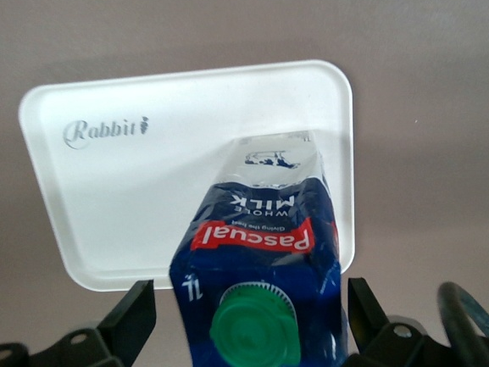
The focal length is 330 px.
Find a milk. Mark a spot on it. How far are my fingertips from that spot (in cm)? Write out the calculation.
Where the fingertips would meet: at (251, 284), depth ≈ 16.4 cm
Milk: at (263, 266), depth ≈ 11.9 cm
Forward = object depth - fingertip depth = 11.9 - 16.4 = -4.5 cm
Right of the fingertips ≈ 0.7 cm
Down from the fingertips ≈ -2.3 cm
Total distance = sqrt(forward^2 + right^2 + down^2) = sqrt((-4.5)^2 + 0.7^2 + (-2.3)^2) = 5.1 cm
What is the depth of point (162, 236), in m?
0.340
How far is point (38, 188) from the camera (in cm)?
33.2
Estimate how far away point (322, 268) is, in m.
0.121
